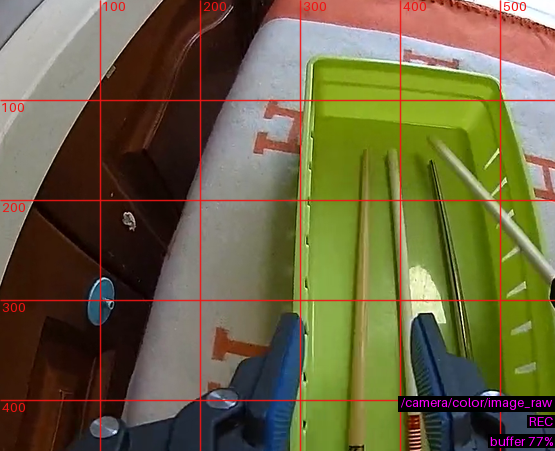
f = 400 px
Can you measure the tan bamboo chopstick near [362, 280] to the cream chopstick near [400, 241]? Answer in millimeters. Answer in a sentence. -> The actual distance between the tan bamboo chopstick near [362, 280] and the cream chopstick near [400, 241] is close to 31 millimetres.
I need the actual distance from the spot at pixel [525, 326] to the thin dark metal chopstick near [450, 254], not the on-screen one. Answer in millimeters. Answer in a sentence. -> The thin dark metal chopstick near [450, 254] lies at a distance from the spot at pixel [525, 326] of about 58 millimetres.
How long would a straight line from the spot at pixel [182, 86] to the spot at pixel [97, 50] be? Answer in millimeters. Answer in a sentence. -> The vector from the spot at pixel [182, 86] to the spot at pixel [97, 50] has a length of 168 millimetres.
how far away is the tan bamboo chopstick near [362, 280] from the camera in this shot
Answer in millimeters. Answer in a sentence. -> The tan bamboo chopstick near [362, 280] is at a depth of 196 millimetres.
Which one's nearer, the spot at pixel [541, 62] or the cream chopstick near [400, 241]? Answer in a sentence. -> Between the spot at pixel [541, 62] and the cream chopstick near [400, 241], the one more in the foreground is the cream chopstick near [400, 241].
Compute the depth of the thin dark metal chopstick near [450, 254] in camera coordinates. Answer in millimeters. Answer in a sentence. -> By my estimate, the thin dark metal chopstick near [450, 254] is 199 millimetres from the camera.
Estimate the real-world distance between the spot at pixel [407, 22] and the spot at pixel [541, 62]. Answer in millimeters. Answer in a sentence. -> The Euclidean distance from the spot at pixel [407, 22] to the spot at pixel [541, 62] measures 128 millimetres.
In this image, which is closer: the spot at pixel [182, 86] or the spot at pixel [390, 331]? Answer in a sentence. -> Looking at the spot at pixel [182, 86] and the spot at pixel [390, 331], what sits nearer the lens is the spot at pixel [390, 331].
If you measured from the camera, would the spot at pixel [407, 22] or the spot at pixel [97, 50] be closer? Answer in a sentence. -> Of the spot at pixel [407, 22] and the spot at pixel [97, 50], nearest the camera position is the spot at pixel [97, 50].
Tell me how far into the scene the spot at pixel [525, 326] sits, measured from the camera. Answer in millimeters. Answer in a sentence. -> The depth at the spot at pixel [525, 326] is 158 millimetres.
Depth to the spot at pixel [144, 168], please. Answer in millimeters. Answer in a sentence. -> The spot at pixel [144, 168] appears at a camera distance of 321 millimetres.
